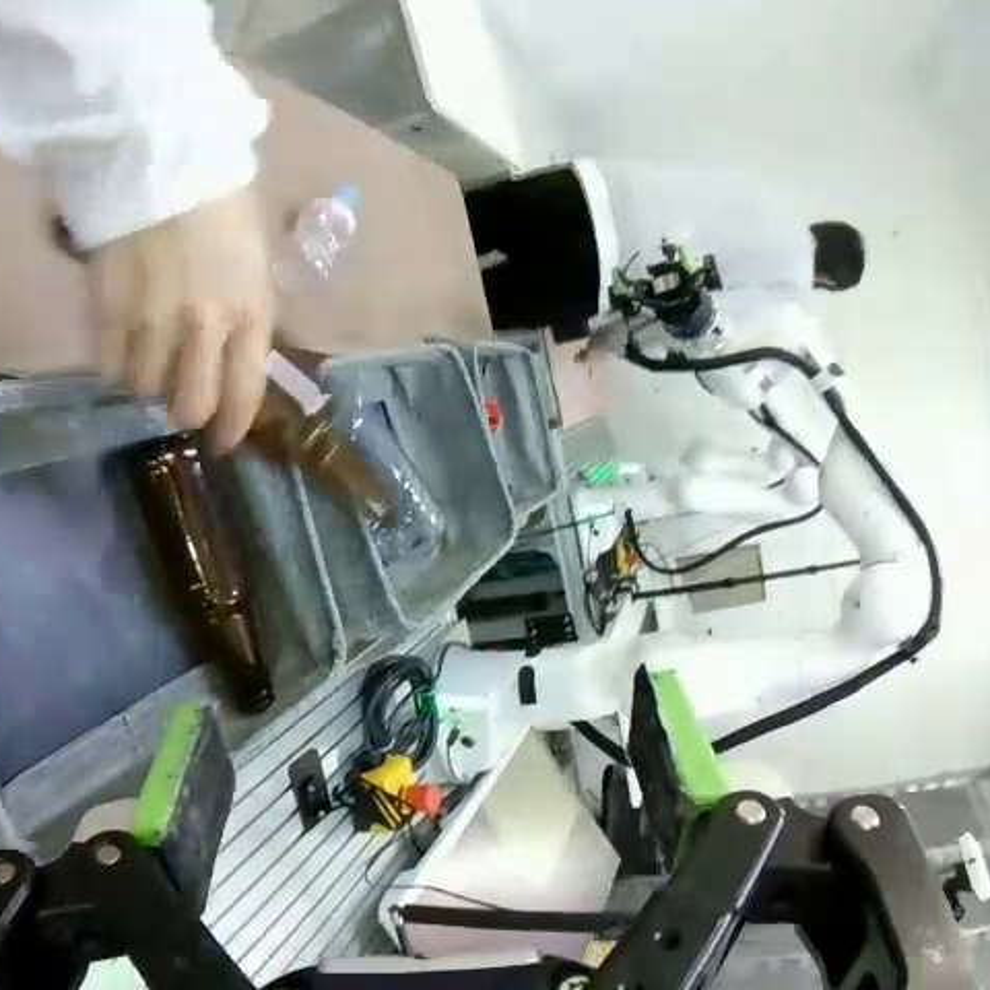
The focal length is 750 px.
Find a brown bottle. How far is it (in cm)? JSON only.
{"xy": [172, 475], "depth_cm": 45.2}
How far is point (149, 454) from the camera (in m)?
0.451
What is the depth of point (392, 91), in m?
1.253
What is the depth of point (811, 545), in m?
2.660
